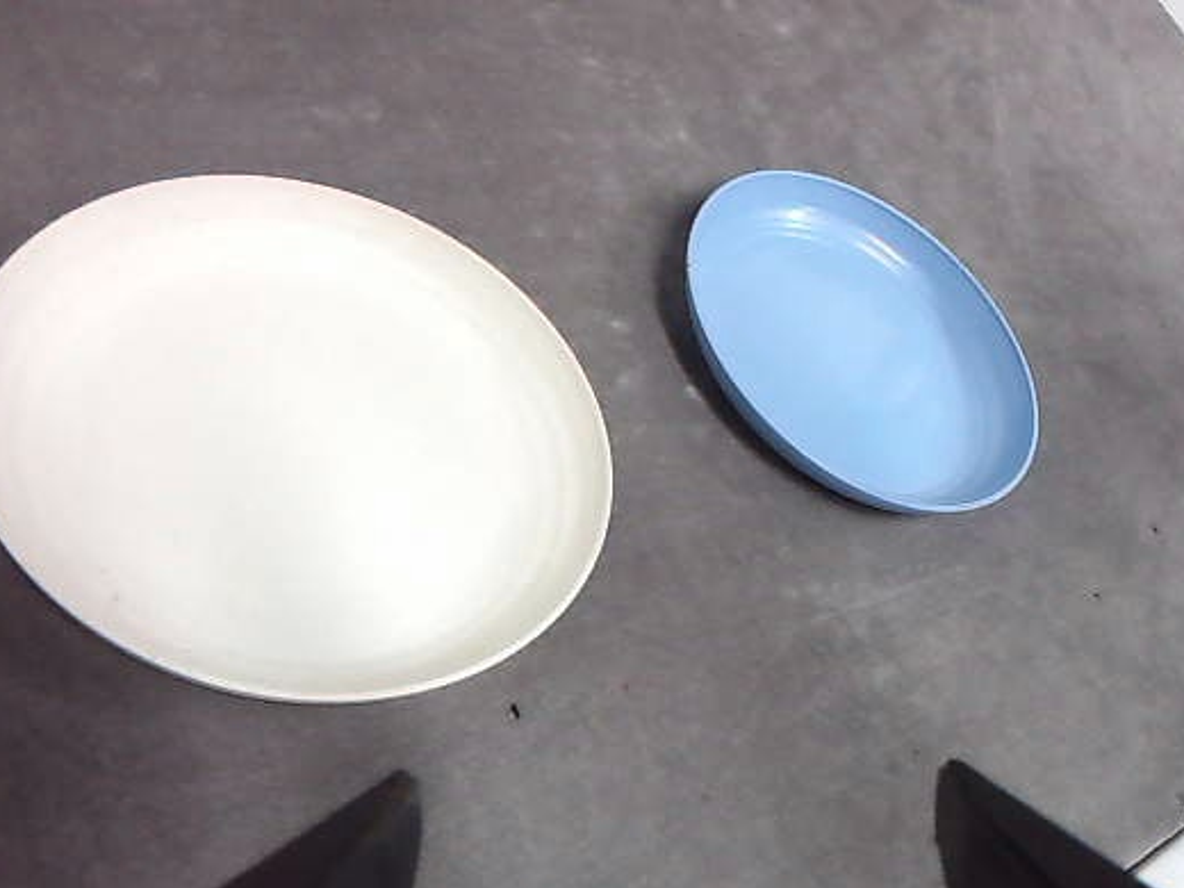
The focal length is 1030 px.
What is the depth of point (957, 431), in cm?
52.5
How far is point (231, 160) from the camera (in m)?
0.402
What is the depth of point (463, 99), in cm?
47.8
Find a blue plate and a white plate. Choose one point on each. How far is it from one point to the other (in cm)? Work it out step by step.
Blue plate: at (864, 340), depth ≈ 52.8 cm
White plate: at (281, 436), depth ≈ 35.2 cm
Offset in the image plane ≈ 23.9 cm
Depth offset = 52.8 - 35.2 = 17.6 cm
Total distance = √(offset in the image plane² + depth offset²) = √(23.9² + 17.6²) = 29.7 cm
